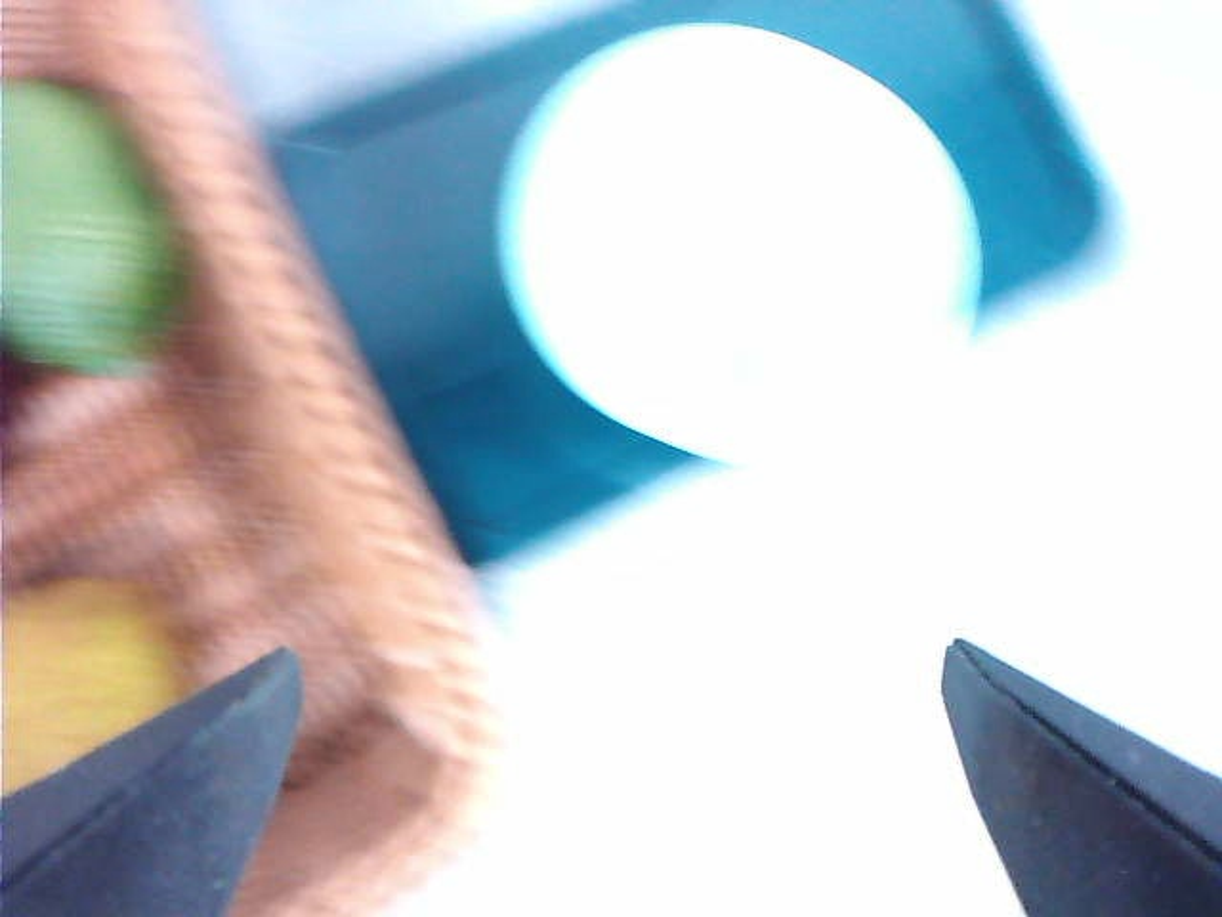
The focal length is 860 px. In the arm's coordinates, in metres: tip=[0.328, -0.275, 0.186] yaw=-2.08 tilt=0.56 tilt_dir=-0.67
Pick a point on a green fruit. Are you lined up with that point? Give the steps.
Green fruit: pixel (90, 253)
Where the gripper would land: (579, 647)
Offset right in the image: about -0.127 m
Offset up in the image: about 0.100 m
Image right, in the arm's axes = (cos(yaw), sin(yaw)) = (cos(-2.08), sin(-2.08)) = (-0.487, -0.873)
Image up, in the arm's axes = (-sin(yaw), cos(yaw)) = (0.873, -0.487)
Move = offset right * image right + offset up * image up = -0.127 * (-0.487, -0.873) + 0.100 * (0.873, -0.487) = (0.149, 0.062) m
Goal = tip + move = (0.328, -0.275) + (0.149, 0.062) = (0.477, -0.213) m
Length of the move = sqrt(0.149^2 + 0.062^2) = 0.161 m
Lined up (within 0.02 m)? 0.161 >= 0.02, so no
